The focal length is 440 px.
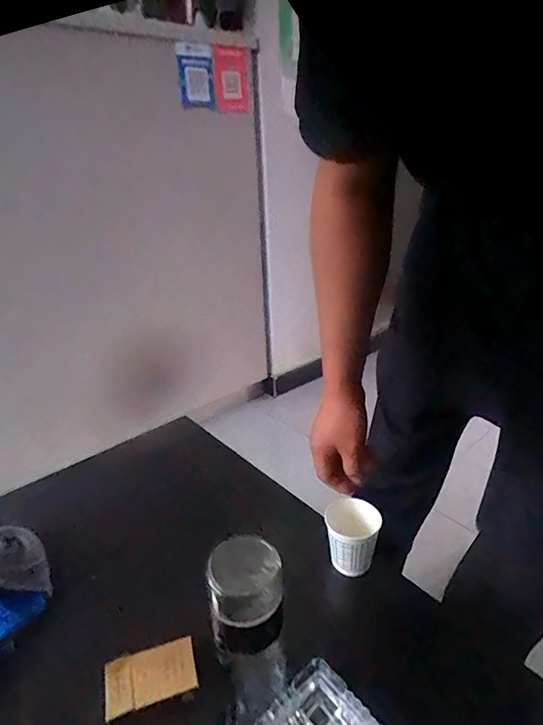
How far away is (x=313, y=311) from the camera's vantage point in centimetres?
189.8

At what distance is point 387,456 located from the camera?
703 mm

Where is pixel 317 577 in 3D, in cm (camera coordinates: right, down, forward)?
(7.0, 32.2, 65.4)

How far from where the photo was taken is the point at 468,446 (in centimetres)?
73.9

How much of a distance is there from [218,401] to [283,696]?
1310 mm

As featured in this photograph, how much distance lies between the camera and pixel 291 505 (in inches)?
27.54

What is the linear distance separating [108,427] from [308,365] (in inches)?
34.86

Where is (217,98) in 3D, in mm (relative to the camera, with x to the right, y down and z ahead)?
(-168, -820, 1353)

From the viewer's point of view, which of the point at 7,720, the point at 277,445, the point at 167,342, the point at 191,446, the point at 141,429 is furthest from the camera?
the point at 277,445

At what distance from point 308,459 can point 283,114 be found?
134.7 cm

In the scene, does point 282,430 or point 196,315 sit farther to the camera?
point 282,430

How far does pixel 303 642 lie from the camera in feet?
2.00

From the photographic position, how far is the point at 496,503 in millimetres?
565

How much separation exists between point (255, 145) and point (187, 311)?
60.8 centimetres

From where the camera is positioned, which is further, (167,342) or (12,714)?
(167,342)

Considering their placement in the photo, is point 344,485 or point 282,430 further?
point 282,430

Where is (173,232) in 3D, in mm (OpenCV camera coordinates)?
(-278, -368, 1237)

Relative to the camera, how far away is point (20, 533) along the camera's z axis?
2.115 ft

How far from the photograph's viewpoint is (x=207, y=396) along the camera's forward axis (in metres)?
1.66

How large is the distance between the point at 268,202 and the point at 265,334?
504 millimetres

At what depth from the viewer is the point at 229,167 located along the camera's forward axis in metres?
1.43

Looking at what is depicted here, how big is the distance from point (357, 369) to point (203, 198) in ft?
3.36

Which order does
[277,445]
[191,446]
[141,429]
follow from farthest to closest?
[277,445] → [141,429] → [191,446]
